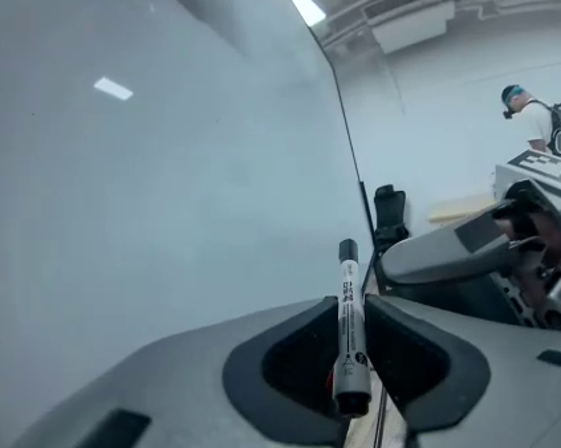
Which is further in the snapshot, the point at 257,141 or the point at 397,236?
the point at 397,236

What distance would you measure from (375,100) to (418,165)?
3.465 feet

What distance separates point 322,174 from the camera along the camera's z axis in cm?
42.8

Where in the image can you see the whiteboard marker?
[348, 322]

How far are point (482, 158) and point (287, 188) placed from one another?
8.624ft

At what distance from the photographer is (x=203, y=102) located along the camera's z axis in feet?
0.575

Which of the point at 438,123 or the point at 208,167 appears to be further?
the point at 438,123

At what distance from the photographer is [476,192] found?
1601 mm

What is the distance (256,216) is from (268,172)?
0.212 ft

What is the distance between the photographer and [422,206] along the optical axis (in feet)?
6.869

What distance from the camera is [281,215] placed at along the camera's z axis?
0.269 m

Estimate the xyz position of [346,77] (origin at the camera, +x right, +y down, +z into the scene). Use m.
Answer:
(0.820, -2.067, 2.260)

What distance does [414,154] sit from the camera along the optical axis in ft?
6.538

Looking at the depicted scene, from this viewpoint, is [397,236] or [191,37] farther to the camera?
[397,236]

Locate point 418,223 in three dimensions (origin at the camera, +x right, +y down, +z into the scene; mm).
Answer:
(1756, 34, 2184)

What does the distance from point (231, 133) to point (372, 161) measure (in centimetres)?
259.8

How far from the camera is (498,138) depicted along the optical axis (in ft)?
4.147

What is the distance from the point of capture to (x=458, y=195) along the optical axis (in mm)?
1763
